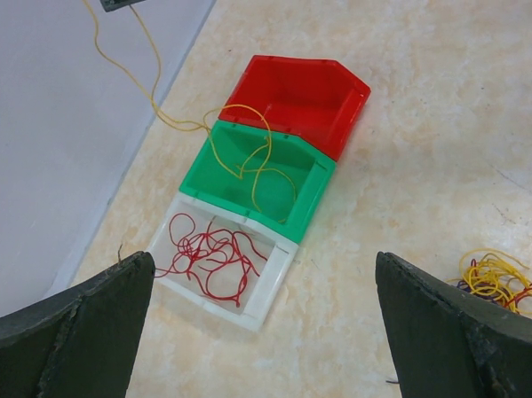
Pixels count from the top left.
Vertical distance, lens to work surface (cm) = 46.5
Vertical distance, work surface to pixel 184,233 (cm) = 5.3
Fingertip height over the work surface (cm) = 33.4
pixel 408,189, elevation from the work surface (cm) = 0.0
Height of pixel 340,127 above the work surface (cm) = 3.8
